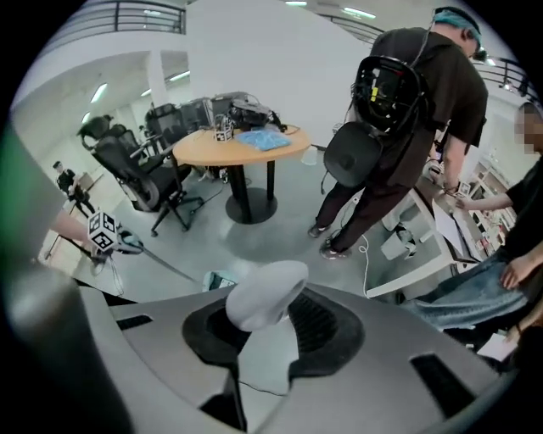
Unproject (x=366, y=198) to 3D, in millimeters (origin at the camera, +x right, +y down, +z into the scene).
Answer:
(463, -95, 552)

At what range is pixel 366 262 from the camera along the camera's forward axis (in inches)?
40.00

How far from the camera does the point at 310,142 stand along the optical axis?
0.74 m

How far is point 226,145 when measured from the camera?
0.66m

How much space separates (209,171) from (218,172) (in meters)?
0.14

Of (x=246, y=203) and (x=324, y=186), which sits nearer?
(x=246, y=203)

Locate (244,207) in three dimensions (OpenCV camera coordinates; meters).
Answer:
(-0.259, -0.094, 1.123)

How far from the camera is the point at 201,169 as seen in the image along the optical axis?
178.5 cm

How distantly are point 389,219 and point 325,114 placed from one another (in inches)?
86.82

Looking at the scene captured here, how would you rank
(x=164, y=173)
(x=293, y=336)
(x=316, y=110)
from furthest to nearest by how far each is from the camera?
(x=316, y=110) → (x=164, y=173) → (x=293, y=336)

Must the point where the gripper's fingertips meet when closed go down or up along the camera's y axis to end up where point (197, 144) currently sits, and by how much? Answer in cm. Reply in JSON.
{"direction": "up", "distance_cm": 53.3}

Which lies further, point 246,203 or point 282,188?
point 282,188

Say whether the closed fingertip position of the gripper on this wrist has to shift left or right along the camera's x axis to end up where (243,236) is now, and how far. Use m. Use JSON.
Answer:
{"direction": "left", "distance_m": 0.283}

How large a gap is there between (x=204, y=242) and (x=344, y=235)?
1.17 meters

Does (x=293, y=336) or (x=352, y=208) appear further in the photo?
(x=352, y=208)

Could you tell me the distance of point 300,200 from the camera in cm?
152.0

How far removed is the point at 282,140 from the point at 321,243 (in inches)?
36.64

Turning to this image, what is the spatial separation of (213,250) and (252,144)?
92.5cm

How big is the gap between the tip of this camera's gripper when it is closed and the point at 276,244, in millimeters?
1049

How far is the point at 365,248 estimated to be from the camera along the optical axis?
1.11 m

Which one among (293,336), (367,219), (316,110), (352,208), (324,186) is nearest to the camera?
(367,219)

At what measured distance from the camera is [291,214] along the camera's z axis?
137.3 cm

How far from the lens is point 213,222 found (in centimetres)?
126.9

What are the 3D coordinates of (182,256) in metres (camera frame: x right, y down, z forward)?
(-0.837, 0.356, 1.007)

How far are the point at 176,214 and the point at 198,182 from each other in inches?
29.15

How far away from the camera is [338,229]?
1268 mm

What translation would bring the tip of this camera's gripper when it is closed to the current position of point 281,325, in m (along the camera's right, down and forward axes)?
(0.058, 0.686, 0.621)
